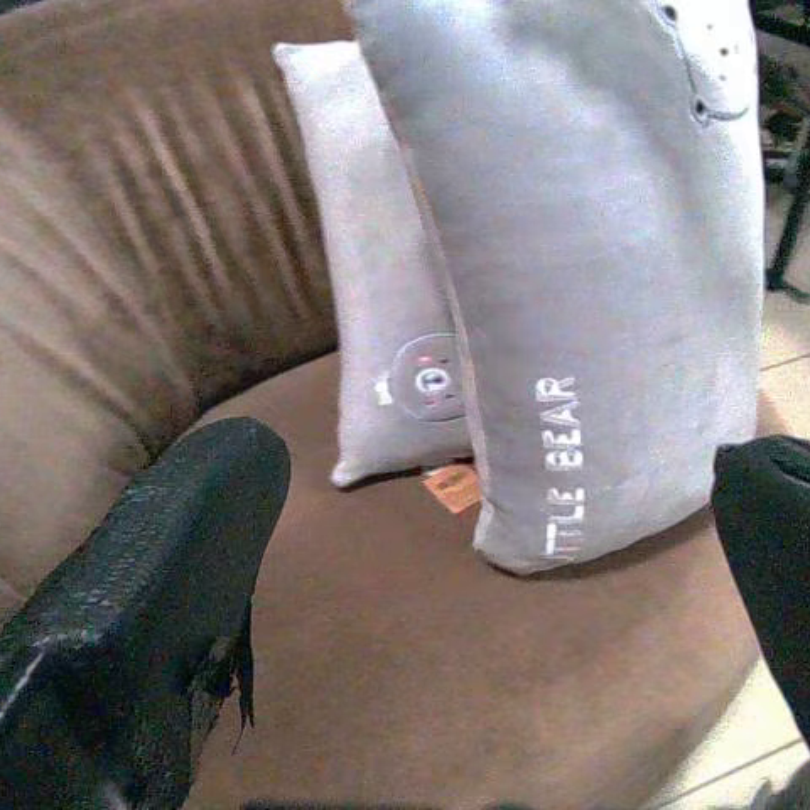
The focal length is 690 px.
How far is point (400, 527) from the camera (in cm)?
57.1
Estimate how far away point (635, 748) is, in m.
0.486
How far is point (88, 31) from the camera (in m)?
0.618
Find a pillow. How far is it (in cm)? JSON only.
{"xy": [576, 134], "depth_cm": 38.5}
